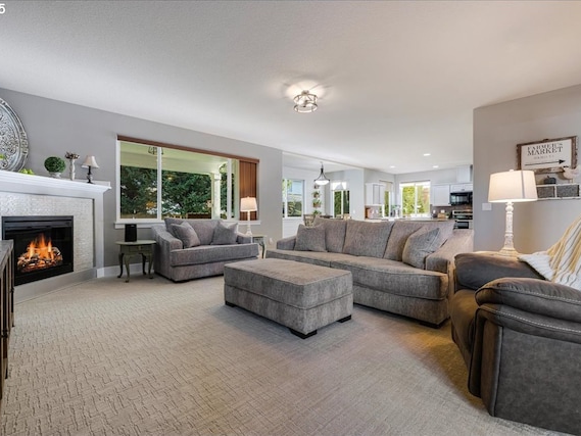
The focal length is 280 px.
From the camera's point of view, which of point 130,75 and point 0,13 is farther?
point 130,75

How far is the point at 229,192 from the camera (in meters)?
6.25

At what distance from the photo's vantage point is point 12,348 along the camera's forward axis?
6.57ft

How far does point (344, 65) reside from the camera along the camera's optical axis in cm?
299

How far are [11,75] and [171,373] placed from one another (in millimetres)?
3901

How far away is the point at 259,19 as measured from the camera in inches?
89.3

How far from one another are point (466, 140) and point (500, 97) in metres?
2.40

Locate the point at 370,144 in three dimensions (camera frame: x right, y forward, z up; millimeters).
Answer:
(1811, 6471, 1681)

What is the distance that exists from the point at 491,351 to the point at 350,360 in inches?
33.7

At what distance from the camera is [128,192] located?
16.0 feet

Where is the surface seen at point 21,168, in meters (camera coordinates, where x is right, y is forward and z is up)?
(-3.55, 3.63, 0.65)

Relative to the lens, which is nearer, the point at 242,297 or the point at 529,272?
the point at 529,272

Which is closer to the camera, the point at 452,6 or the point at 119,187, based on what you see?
the point at 452,6

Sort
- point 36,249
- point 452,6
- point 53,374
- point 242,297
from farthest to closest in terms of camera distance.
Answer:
1. point 36,249
2. point 242,297
3. point 452,6
4. point 53,374

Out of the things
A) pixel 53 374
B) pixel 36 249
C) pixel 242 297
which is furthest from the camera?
pixel 36 249

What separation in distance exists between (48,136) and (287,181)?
6497 mm

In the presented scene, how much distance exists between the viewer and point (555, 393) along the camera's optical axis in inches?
48.7

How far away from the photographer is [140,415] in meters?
1.38

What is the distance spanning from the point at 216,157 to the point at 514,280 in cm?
569

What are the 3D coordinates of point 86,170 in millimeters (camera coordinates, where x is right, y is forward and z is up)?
(-3155, 4265, 739)

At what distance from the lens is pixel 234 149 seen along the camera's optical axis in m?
6.10

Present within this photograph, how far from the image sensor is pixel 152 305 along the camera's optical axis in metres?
3.02

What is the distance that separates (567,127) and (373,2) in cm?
329
